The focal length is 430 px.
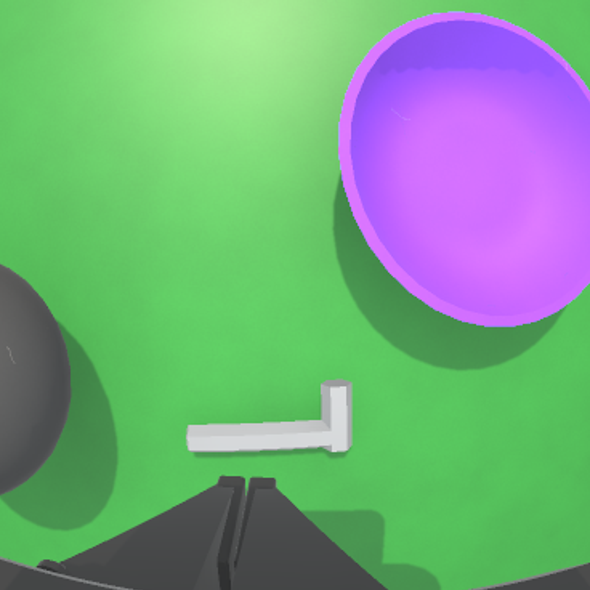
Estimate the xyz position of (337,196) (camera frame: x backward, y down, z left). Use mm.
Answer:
(-127, -30, -13)

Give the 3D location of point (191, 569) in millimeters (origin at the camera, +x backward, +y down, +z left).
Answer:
(-50, 38, 14)

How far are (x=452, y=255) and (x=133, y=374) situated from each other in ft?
0.344

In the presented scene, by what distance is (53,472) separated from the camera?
0.127m

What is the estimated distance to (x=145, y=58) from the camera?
12.0 centimetres

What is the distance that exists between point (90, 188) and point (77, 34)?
5.8 centimetres

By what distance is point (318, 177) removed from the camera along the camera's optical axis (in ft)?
0.413

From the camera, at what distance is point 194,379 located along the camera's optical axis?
0.128 metres

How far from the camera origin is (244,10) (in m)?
0.121

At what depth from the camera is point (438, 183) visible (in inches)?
4.89

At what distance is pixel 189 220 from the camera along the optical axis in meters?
0.125

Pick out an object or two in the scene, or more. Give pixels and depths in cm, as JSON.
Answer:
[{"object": "hex key", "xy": [284, 432], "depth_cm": 12.3}, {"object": "bowl", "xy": [478, 169], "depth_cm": 12.5}]

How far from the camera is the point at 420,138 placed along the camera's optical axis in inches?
4.84

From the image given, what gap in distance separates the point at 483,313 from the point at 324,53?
0.093m

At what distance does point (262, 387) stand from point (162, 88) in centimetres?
9.9
